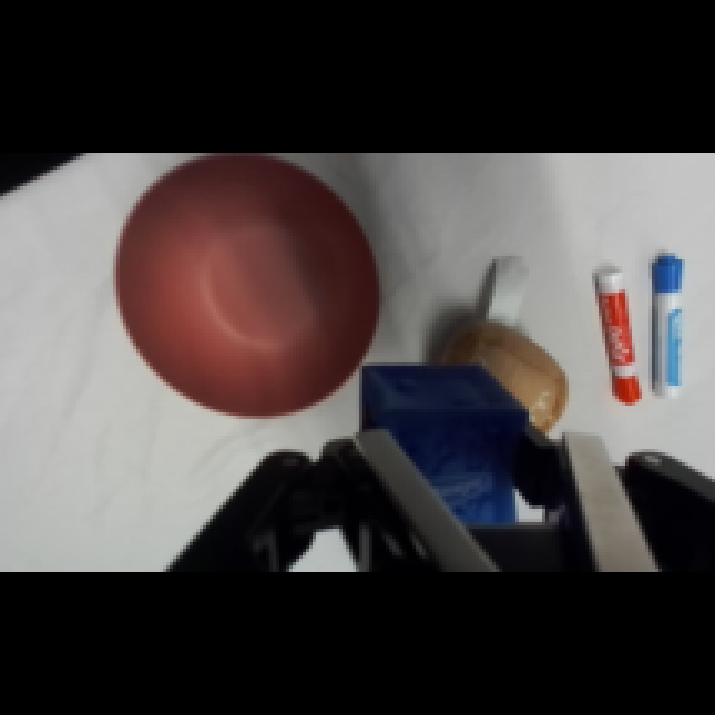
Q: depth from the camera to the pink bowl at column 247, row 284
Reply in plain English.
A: Seen from the camera, the pink bowl at column 247, row 284 lies at a depth of 31.8 centimetres.
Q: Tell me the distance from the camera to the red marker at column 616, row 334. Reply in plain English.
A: From the look of it, the red marker at column 616, row 334 is 33.5 centimetres from the camera.
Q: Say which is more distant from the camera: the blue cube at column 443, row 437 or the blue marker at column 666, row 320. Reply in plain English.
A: Out of the blue cube at column 443, row 437 and the blue marker at column 666, row 320, the one further from the camera is the blue marker.
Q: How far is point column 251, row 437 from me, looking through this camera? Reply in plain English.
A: The camera depth at point column 251, row 437 is 36.0 centimetres.
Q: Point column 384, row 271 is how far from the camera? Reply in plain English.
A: Along the camera's viewing axis, point column 384, row 271 is 32.5 centimetres out.
